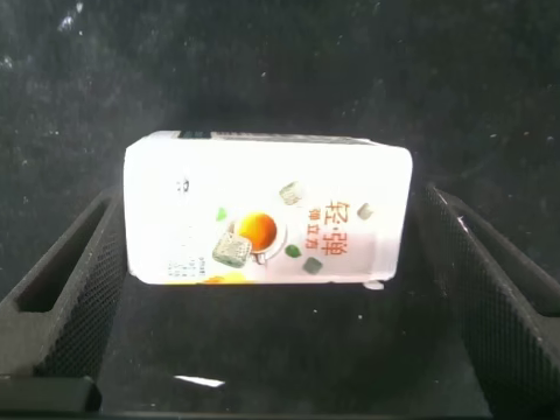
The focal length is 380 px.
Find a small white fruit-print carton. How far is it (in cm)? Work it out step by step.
Pixel: (265, 210)
Edges: (125, 206), (405, 212)
Span in pixels = √((405 - 125)² + (212 - 206)²) = 280 px
True span ≈ 7.8 cm
Distance from the camera = focal length · true span / span in pixels = 380 · 7.8 / 280 = 10.6 cm
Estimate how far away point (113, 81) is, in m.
0.13
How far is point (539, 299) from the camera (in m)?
0.08
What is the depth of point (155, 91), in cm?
13.0
